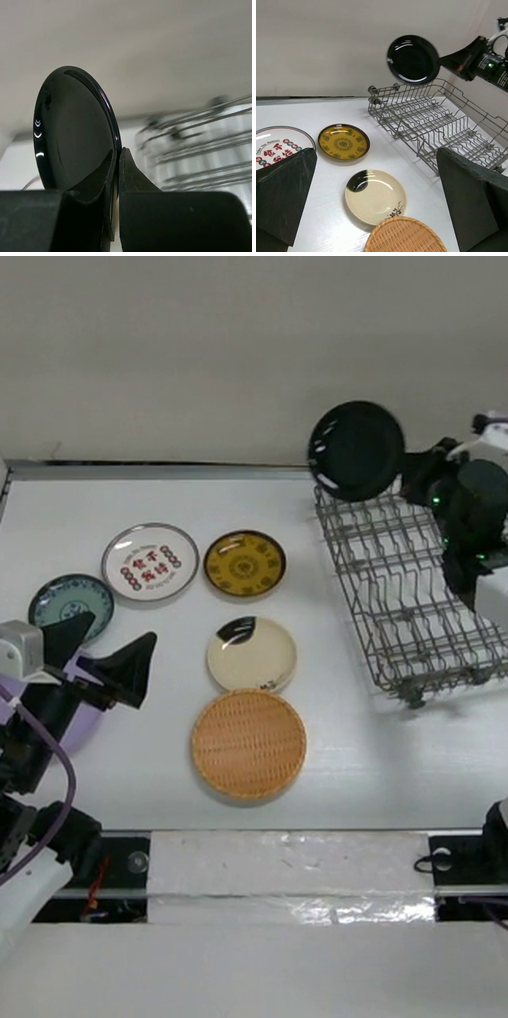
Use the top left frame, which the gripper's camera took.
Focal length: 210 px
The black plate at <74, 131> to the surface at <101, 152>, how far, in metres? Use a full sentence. The segment joining the black plate at <74, 131> and the surface at <101, 152> has a length of 0.043 metres.
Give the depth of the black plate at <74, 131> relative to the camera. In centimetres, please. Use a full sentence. The black plate at <74, 131> appears at a camera distance of 20.6 centimetres.
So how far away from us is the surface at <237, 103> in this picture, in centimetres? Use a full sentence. Measured from the camera, the surface at <237, 103> is 40.5 centimetres away.
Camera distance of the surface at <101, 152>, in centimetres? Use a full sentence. The surface at <101, 152> appears at a camera distance of 18.1 centimetres.
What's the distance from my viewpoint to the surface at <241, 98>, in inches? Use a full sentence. Along the camera's viewing axis, the surface at <241, 98> is 14.4 inches out.
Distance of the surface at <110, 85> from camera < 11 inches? no
